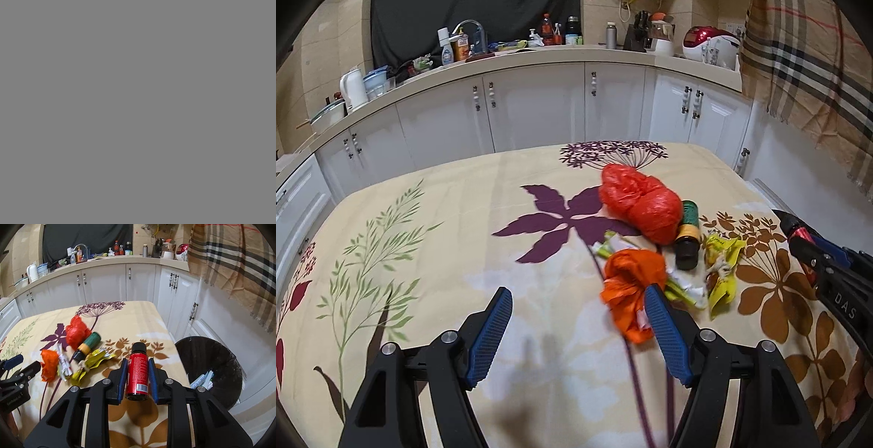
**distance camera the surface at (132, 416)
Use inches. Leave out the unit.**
4.4

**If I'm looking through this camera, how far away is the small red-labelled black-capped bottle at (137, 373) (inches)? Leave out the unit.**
4.0

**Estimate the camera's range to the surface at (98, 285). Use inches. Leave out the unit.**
36.7

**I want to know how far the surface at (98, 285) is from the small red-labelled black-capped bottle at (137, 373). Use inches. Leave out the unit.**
42.1

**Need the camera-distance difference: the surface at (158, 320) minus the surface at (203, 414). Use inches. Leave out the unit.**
9.3

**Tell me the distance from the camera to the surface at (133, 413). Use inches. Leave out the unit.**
4.5

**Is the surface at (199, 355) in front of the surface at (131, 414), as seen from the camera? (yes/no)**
No

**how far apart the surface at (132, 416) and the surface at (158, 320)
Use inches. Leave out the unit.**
9.1

